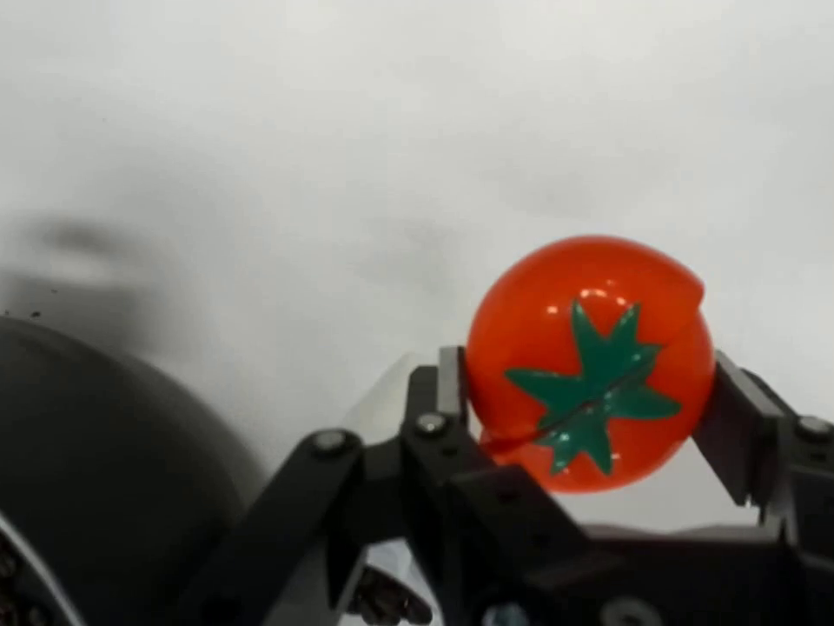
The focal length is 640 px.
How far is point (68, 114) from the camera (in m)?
0.244
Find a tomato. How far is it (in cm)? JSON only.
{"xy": [590, 359], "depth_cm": 14.1}
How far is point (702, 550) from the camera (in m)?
0.094
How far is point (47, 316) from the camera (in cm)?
26.0
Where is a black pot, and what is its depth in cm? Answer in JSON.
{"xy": [57, 429], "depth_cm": 19.6}
